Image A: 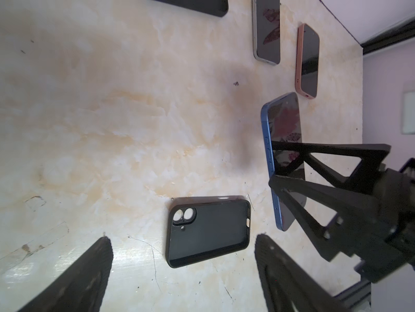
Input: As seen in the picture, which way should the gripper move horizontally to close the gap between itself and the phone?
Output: right
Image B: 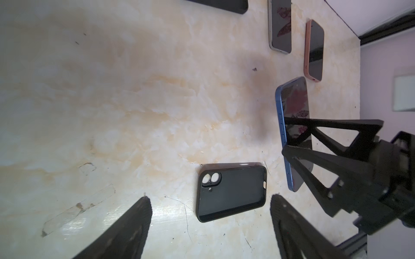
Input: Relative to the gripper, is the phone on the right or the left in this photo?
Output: right
